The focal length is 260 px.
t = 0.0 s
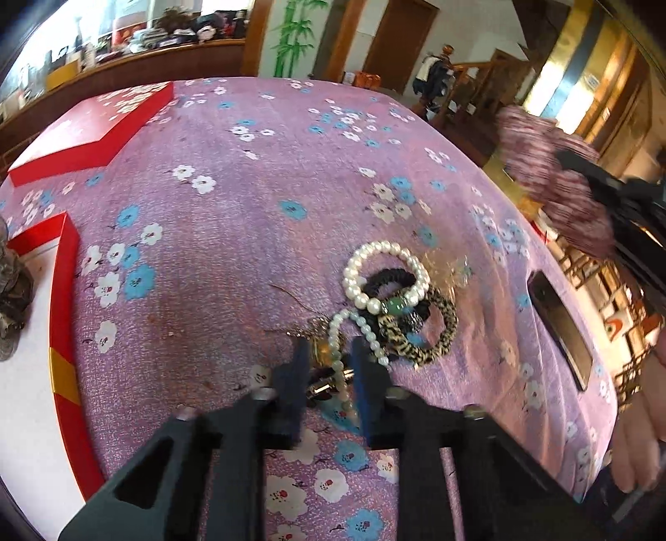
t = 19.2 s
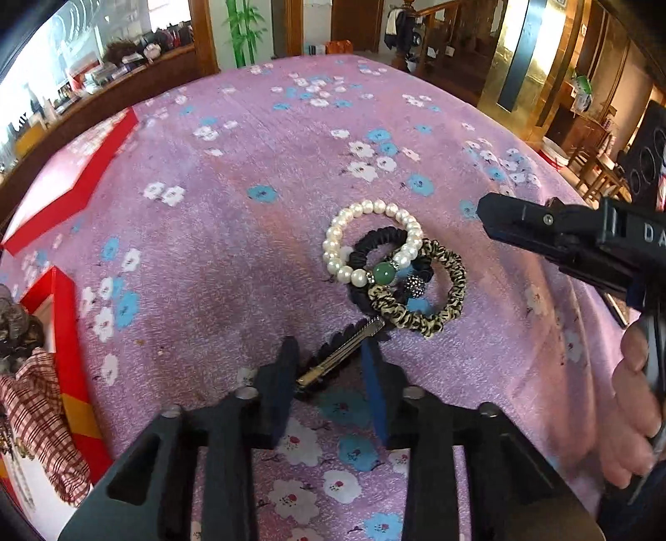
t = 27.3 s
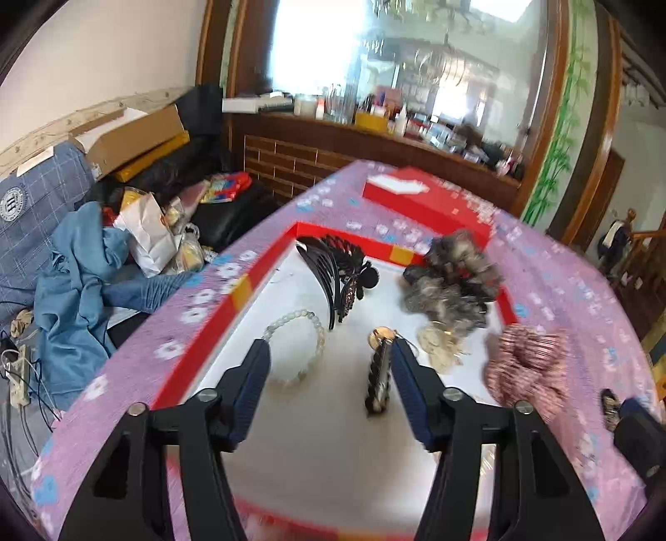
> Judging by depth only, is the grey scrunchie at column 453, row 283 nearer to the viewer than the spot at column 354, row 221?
Yep
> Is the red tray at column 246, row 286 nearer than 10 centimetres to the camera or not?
Nope
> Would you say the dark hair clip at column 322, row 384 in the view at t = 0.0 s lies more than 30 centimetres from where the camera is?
Nope
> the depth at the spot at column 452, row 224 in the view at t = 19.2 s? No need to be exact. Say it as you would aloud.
Seventeen centimetres
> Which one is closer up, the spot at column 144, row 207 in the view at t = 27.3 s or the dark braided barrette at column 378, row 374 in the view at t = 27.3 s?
The dark braided barrette at column 378, row 374 in the view at t = 27.3 s
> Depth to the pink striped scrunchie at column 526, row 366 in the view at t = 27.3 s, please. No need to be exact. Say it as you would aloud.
Fifteen centimetres
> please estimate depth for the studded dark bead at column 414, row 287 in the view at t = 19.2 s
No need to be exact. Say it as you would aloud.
Fourteen centimetres
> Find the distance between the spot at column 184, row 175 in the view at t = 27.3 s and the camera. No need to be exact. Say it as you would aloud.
Seventy-five centimetres
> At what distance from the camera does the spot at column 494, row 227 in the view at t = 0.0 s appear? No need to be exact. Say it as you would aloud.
Twenty-eight centimetres
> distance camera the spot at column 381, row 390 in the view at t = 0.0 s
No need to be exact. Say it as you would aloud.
Eight centimetres
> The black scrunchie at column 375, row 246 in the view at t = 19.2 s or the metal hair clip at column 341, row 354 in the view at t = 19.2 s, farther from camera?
The black scrunchie
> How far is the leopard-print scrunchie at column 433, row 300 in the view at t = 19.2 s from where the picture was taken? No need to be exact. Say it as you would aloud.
Fourteen centimetres
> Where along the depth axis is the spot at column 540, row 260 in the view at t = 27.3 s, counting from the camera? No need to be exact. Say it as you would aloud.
Forty-two centimetres
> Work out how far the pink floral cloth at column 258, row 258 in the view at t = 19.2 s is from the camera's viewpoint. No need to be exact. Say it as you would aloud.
Fifteen centimetres
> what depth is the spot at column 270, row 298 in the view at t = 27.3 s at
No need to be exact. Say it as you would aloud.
Twenty-two centimetres
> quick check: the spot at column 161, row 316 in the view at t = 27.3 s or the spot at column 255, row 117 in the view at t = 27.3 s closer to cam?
The spot at column 161, row 316 in the view at t = 27.3 s
